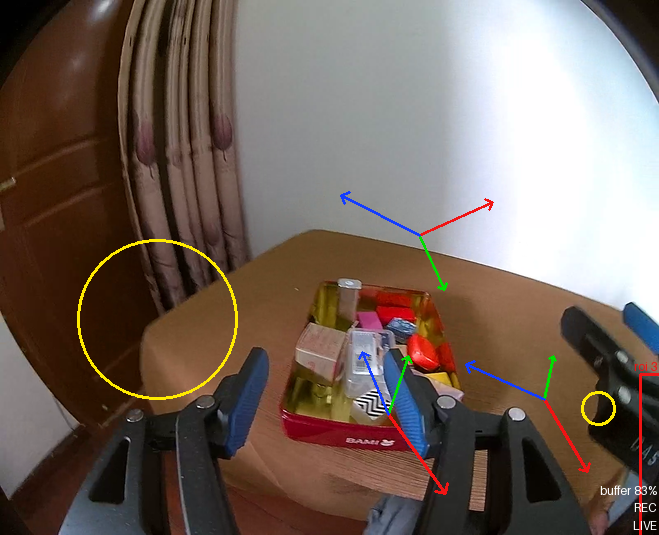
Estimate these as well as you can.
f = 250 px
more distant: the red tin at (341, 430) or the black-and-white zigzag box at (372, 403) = the black-and-white zigzag box
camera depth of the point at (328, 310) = 15.9 in
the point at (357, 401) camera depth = 9.3 in
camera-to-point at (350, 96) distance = 22.6 in
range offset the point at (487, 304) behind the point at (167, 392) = 3.8 in
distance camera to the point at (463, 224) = 24.0 in
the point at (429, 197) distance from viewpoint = 24.6 in
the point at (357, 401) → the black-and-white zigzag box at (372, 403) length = 0.6 in
